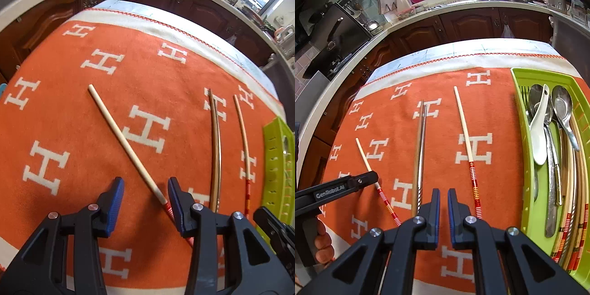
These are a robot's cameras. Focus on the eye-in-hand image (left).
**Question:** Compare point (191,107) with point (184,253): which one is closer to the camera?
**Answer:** point (184,253)

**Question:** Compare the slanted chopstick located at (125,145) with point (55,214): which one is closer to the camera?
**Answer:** point (55,214)

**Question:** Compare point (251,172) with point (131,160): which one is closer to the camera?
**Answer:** point (131,160)

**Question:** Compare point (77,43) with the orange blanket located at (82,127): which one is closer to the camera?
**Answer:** orange blanket located at (82,127)

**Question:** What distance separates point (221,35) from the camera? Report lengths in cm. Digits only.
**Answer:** 58.3

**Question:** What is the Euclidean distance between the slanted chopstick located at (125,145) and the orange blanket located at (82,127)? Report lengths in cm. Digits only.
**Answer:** 4.9

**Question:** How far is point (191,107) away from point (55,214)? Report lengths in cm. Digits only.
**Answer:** 18.2

